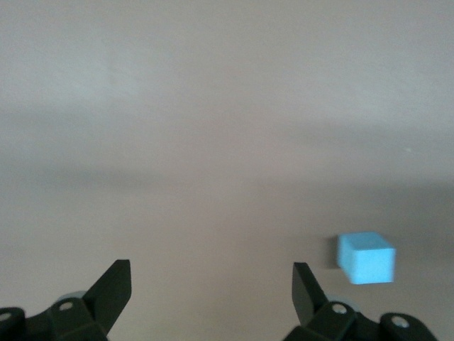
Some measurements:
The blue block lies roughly 33.9 centimetres from the fingertips.
